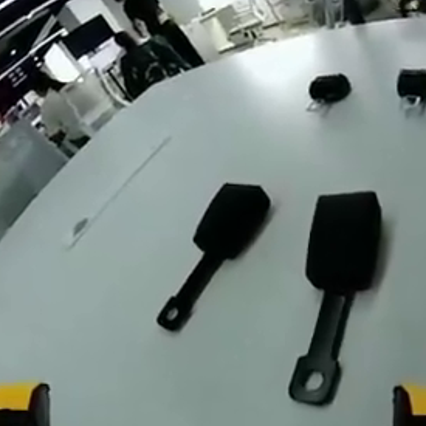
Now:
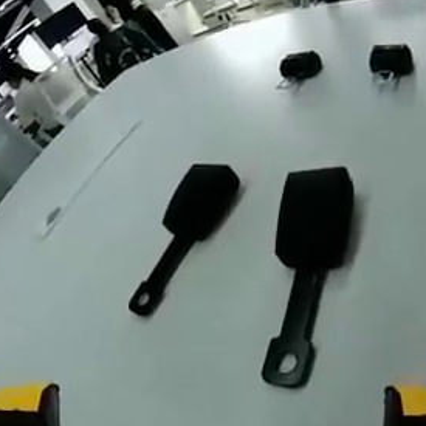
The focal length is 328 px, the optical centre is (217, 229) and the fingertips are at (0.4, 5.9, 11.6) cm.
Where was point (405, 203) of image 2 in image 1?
out of view
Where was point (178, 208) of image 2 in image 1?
[209, 226]
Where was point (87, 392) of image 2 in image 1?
[107, 403]
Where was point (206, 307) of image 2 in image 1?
[235, 324]
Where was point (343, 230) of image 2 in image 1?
[371, 253]
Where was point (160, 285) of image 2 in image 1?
[189, 301]
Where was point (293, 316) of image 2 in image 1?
[321, 336]
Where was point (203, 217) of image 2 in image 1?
[234, 236]
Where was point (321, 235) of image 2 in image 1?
[350, 259]
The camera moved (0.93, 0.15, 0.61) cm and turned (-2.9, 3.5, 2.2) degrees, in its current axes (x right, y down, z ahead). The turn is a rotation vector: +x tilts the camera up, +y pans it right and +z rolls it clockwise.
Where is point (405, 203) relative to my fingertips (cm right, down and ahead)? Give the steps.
Same point in image 1: out of view, so can't triangulate
Depth by eye: about 21.3 cm
Right of the camera: about 13.8 cm
Down from the camera: about -1.9 cm
Offset = (right, down, depth) - fingertips = (13.8, -1.9, 21.3) - (0.4, 5.9, 11.6) = (13.4, -7.8, 9.7) cm
Is that point where the fingertips would close? no
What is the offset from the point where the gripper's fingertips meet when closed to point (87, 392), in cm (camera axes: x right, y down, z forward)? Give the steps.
Same point in image 1: (107, 403)
Lens distortion: too large to triangulate
Depth by eye: about 25.0 cm
Right of the camera: about -11.6 cm
Down from the camera: about 14.5 cm
Offset = (right, down, depth) - fingertips = (-11.6, 14.5, 25.0) - (0.4, 5.9, 11.6) = (-12.0, 8.6, 13.4) cm
Is that point where the fingertips would close? no
